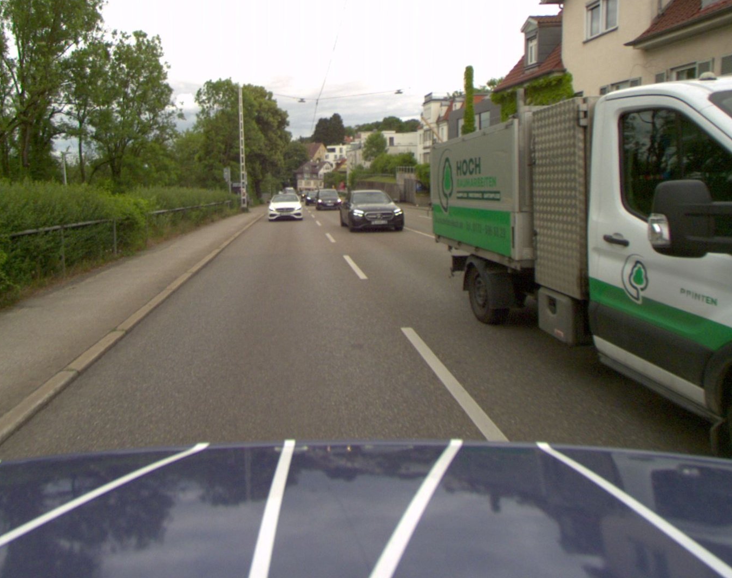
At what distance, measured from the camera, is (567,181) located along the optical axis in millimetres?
3901

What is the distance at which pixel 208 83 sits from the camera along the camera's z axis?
48377 mm

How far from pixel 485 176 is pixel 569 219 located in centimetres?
179

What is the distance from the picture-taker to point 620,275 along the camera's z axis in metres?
3.36

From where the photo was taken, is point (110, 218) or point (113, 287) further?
point (110, 218)

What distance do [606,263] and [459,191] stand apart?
2520mm

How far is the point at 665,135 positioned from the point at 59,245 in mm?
8116

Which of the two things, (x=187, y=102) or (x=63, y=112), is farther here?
(x=187, y=102)

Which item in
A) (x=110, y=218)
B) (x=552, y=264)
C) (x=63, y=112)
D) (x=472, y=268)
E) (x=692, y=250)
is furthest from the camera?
(x=63, y=112)

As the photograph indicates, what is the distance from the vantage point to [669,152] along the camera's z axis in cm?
391

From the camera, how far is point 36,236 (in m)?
6.89

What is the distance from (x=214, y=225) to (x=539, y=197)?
19092 mm

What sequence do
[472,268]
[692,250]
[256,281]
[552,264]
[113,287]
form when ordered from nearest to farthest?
[692,250]
[552,264]
[472,268]
[113,287]
[256,281]

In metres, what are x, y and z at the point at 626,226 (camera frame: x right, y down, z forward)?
(1.56, -0.41, 3.29)

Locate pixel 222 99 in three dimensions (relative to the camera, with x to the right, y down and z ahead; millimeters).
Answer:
(-16283, -21082, 51091)

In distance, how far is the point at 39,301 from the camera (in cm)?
674

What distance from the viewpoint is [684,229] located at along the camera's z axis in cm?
320

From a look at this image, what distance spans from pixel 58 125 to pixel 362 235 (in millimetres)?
31552

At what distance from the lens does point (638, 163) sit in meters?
3.54

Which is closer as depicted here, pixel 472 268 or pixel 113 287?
pixel 472 268

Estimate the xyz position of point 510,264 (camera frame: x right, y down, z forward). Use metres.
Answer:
(1.26, -0.25, 4.77)

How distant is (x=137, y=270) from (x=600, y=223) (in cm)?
887

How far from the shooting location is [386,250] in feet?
44.2
